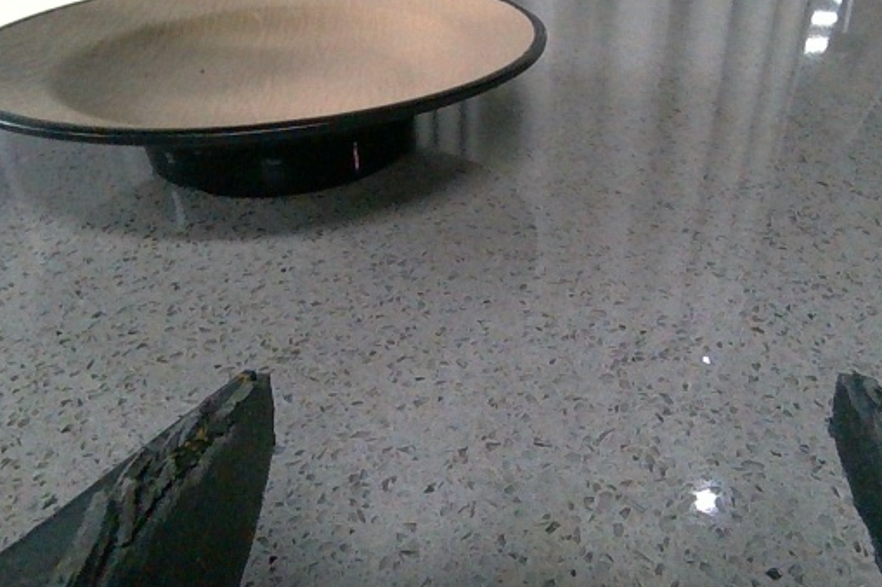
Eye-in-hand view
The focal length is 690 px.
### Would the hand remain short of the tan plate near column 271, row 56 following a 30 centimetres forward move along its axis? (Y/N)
N.

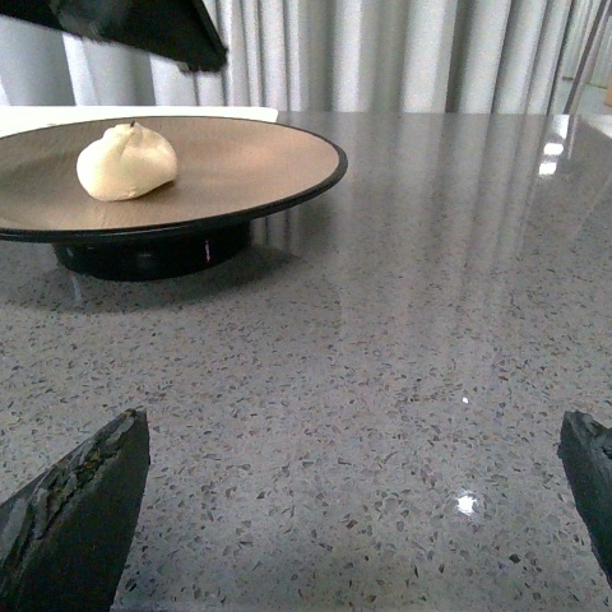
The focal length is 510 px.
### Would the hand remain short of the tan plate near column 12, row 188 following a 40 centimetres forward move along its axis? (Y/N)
N.

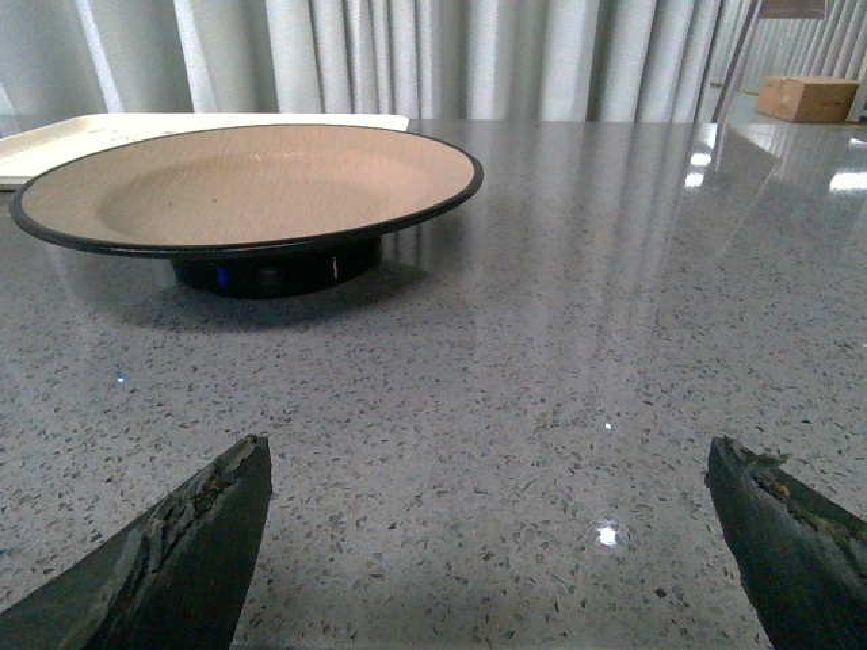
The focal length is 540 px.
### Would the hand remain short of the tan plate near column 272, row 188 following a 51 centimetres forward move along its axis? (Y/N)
N.

